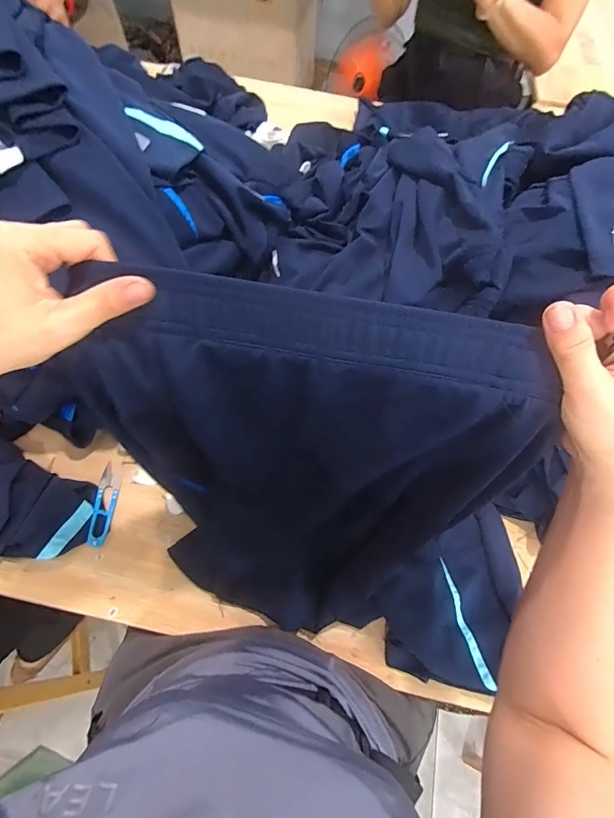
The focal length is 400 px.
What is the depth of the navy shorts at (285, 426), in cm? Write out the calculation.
Edges: (76, 390), (561, 390)
Actual size ≈ 45.0 cm
Apparent size = 561 − 76 = 485 px
Depth = focal length × actual size ÷ apparent size = 400 × 45.0 ÷ 485 = 37.1 cm
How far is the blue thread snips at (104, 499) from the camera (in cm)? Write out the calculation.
Edges: (111, 461), (93, 547)
Actual size ≈ 12.7 cm
Apparent size = √((111 − 93)² + (547 − 461)²) = 88 px
Depth = focal length × actual size ÷ apparent size = 400 × 12.7 ÷ 88 = 57.7 cm
